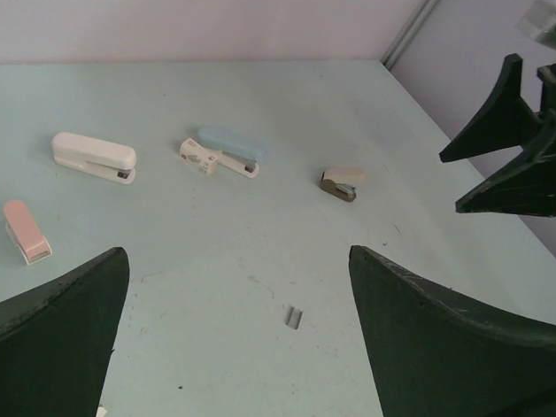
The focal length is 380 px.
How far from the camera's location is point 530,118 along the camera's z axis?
0.40 m

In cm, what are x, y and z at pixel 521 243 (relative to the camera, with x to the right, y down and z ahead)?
(45.2, 6.5, 75.5)

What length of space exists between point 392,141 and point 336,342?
0.46m

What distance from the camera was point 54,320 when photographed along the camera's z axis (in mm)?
85

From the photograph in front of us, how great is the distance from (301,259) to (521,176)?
275 millimetres

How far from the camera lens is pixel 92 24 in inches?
21.82

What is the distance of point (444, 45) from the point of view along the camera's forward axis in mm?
900

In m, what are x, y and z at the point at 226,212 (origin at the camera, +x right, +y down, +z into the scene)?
(-0.074, 0.005, 0.531)

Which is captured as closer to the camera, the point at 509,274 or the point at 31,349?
the point at 31,349

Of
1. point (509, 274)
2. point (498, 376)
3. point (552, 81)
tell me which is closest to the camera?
point (498, 376)

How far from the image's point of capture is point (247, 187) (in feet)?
1.88

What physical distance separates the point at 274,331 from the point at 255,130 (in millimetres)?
344

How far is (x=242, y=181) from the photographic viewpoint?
0.57 metres

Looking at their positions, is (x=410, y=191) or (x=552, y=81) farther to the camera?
(x=410, y=191)

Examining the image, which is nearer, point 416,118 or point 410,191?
point 410,191

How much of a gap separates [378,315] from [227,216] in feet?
1.38

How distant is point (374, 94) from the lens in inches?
34.35

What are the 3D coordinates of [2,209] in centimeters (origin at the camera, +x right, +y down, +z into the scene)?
(-29.0, 0.1, 37.1)

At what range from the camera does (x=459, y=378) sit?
77 mm

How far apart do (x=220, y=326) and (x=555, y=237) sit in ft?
2.39

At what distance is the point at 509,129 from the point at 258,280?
328 millimetres

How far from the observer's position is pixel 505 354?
0.07m

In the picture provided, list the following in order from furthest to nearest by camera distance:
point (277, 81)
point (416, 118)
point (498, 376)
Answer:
point (416, 118)
point (277, 81)
point (498, 376)
